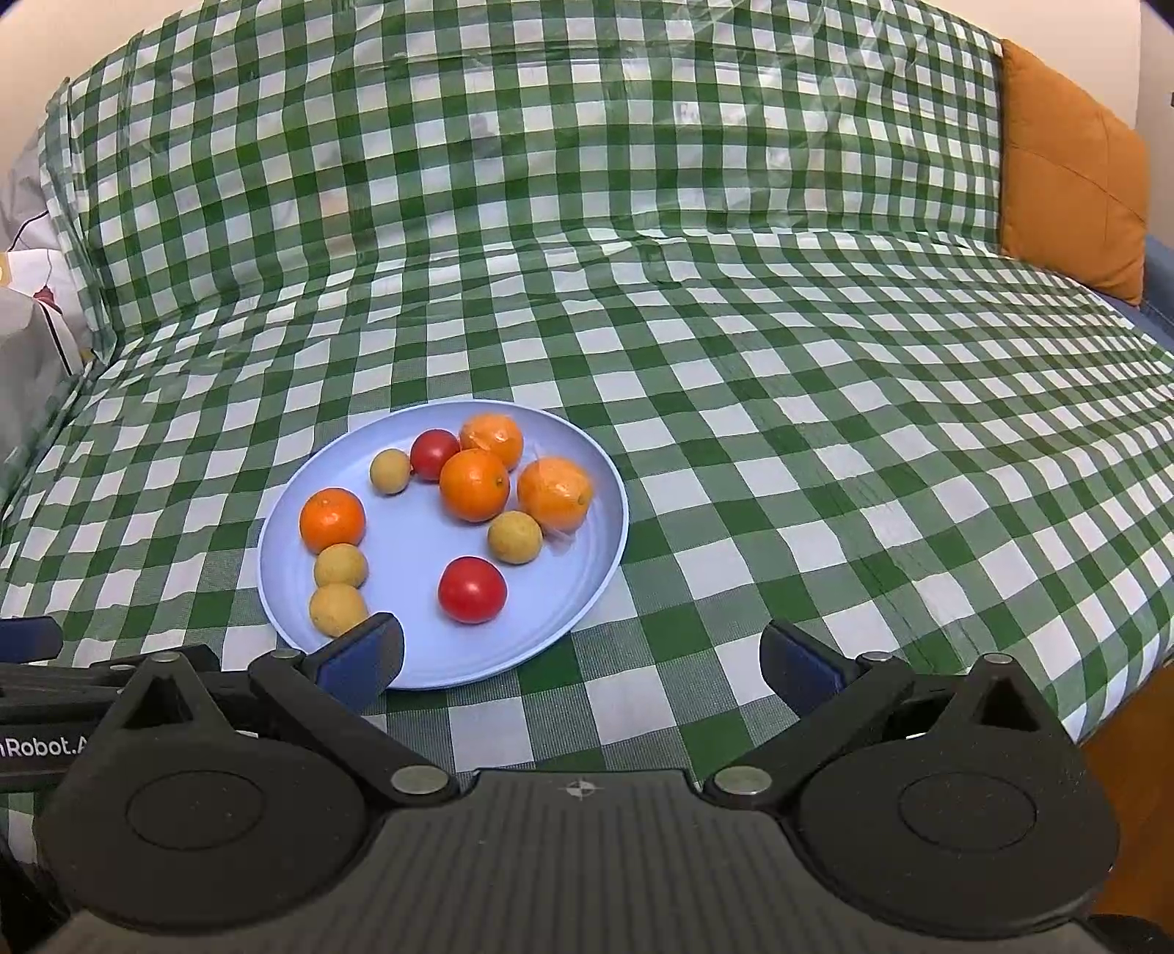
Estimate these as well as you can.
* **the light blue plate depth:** 29.0 centimetres.
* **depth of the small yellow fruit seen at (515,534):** 26.7 centimetres.
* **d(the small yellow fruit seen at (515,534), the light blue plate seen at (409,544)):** 6.6 centimetres.
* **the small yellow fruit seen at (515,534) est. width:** 2.7 centimetres.
